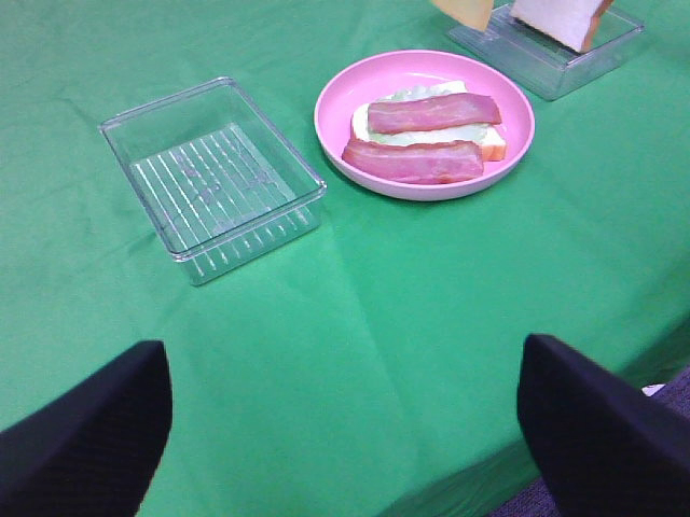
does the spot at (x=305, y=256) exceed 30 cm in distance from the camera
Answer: Yes
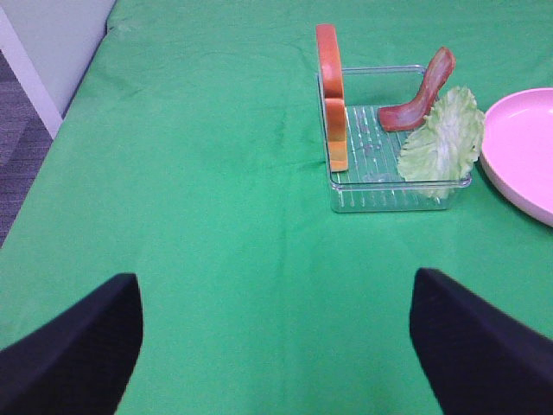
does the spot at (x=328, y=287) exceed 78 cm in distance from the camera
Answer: No
